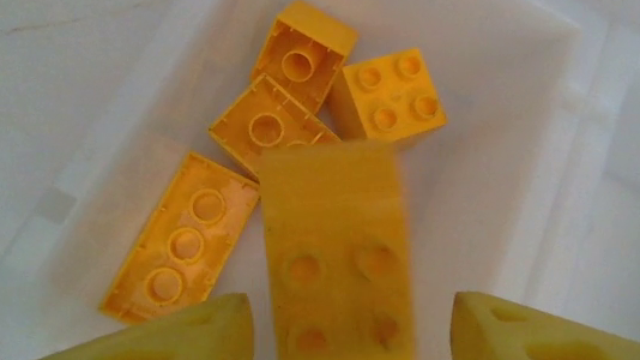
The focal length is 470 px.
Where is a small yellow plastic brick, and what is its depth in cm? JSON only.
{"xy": [168, 274], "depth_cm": 16.6}
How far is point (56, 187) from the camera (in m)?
0.110
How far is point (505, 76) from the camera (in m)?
0.180
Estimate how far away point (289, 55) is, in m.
0.185
